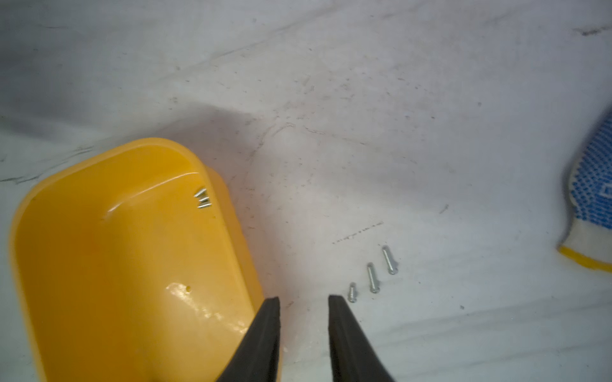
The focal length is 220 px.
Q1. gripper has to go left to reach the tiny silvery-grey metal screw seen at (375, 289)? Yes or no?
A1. no

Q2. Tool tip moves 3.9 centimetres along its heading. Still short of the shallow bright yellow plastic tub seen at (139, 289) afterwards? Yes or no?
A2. yes

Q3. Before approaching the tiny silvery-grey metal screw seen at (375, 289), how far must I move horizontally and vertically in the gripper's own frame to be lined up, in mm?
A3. Right: 70 millimetres and down: 90 millimetres.

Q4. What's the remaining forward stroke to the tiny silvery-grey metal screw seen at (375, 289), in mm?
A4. Roughly 85 millimetres.

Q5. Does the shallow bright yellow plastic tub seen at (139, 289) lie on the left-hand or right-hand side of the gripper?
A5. Left.

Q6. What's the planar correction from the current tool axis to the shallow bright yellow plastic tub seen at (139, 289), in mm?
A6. Left: 171 millimetres and down: 100 millimetres.

